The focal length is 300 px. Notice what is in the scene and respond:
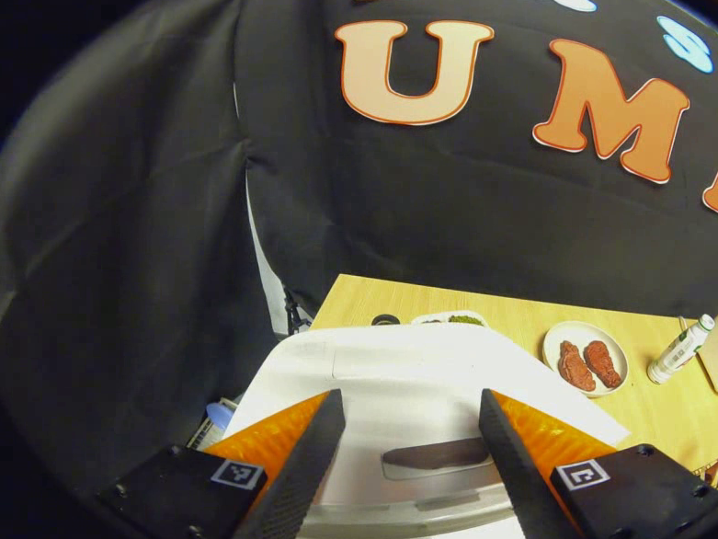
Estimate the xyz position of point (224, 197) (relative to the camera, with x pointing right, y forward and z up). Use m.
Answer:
(-0.363, 0.707, 0.216)

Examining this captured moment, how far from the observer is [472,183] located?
0.558m

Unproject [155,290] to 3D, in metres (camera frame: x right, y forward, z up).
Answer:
(-0.462, 0.544, -0.045)

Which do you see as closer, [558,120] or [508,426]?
[508,426]

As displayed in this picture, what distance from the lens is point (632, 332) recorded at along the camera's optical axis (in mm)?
460

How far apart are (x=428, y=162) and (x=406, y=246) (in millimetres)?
248

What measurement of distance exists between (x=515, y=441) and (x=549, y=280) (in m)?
0.680

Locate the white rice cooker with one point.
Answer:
[410, 378]

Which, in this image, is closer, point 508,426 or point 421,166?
point 508,426

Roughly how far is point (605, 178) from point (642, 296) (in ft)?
1.399

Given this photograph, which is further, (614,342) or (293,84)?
(293,84)

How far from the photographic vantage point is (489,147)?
0.496 m

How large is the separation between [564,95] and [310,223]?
2.437ft

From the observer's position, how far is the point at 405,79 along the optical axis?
1.551 ft

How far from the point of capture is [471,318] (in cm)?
54.9

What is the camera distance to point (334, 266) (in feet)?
3.116

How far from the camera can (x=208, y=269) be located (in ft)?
2.344

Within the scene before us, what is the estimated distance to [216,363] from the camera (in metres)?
0.824
